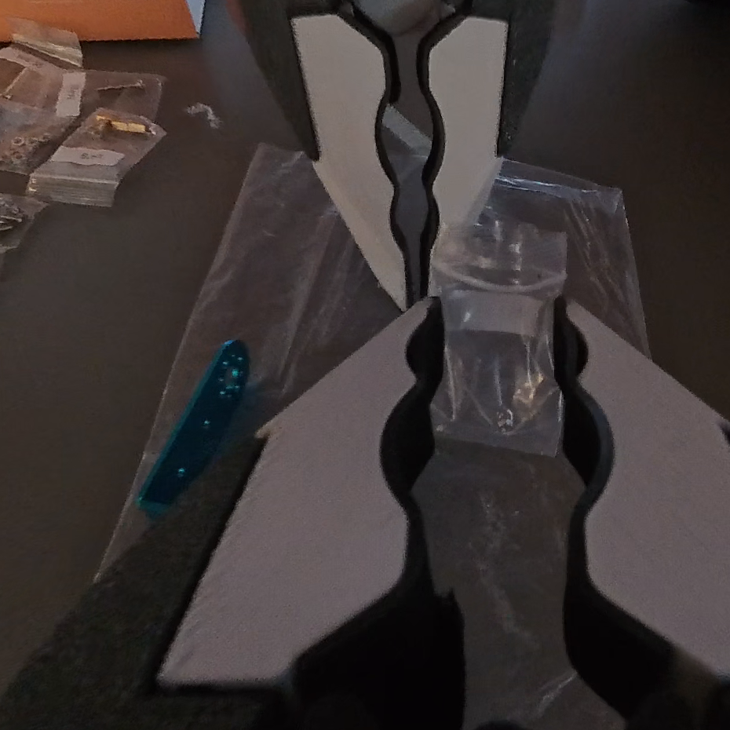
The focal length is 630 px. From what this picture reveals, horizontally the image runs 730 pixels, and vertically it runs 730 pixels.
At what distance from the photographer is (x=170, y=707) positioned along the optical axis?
65 millimetres

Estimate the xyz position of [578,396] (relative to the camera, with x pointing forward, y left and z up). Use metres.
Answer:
(0.098, -0.036, -0.005)

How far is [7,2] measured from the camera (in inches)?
14.21

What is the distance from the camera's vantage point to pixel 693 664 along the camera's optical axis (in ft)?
0.189

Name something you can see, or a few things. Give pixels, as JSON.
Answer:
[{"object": "small clear bag", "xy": [501, 370]}]

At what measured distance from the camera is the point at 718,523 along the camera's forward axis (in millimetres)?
71

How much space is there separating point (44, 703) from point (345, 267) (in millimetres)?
214

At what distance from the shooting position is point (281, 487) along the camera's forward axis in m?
0.089

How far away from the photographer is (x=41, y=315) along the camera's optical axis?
0.267 meters

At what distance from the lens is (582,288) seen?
0.820ft

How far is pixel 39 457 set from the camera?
231mm

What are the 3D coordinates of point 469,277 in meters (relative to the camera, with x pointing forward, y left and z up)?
(0.136, -0.024, 0.019)
